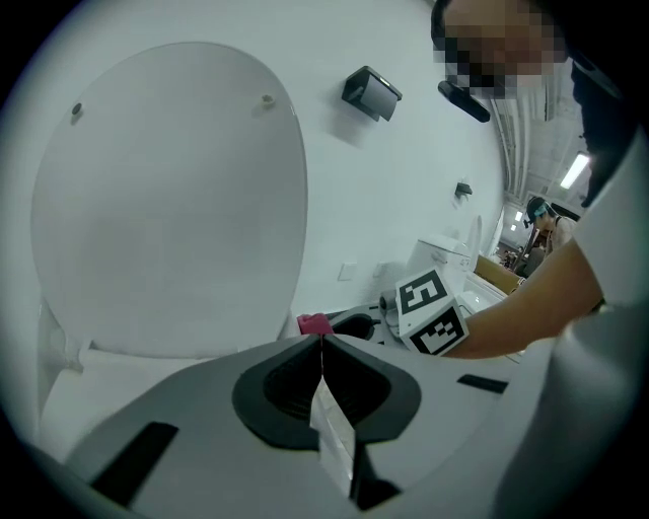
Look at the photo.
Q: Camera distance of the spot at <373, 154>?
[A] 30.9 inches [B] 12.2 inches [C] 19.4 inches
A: [C]
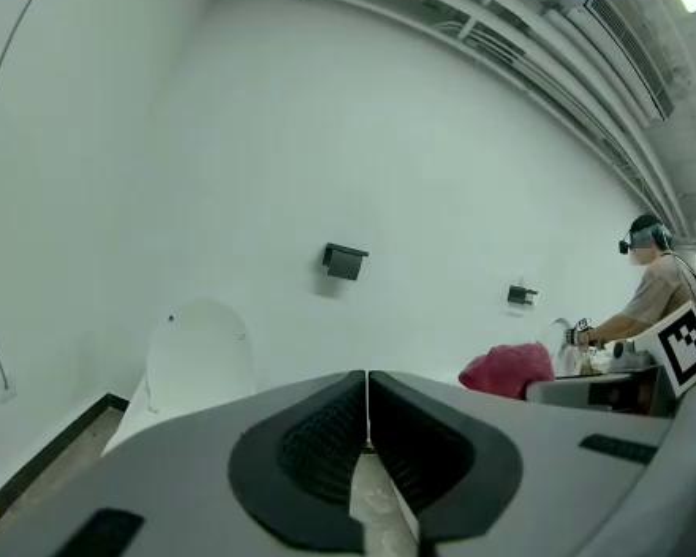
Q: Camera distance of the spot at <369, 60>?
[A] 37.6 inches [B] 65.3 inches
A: [A]
